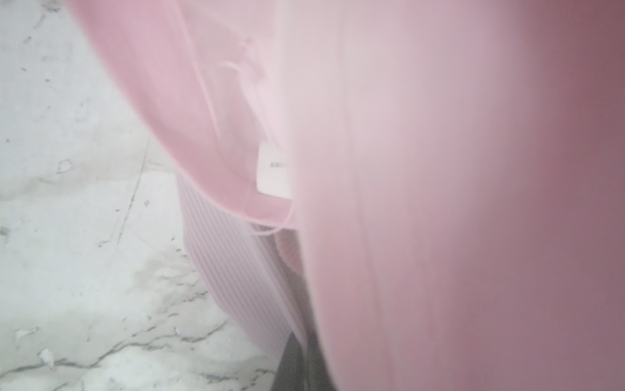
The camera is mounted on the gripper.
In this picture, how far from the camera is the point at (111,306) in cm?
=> Maybe 9.9 cm.
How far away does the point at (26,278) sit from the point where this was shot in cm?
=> The camera is 9.7 cm from the point at (26,278).
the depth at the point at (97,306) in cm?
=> Roughly 9.8 cm from the viewpoint.
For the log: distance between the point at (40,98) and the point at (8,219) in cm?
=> I get 4.5 cm.
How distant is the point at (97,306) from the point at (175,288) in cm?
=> Around 2.9 cm.
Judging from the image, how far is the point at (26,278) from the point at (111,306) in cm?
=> I'd say 3.2 cm.
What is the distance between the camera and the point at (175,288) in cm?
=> Looks like 10.2 cm.
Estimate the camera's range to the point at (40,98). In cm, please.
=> The camera is 10.2 cm from the point at (40,98).
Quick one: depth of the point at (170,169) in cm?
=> Looks like 10.5 cm.
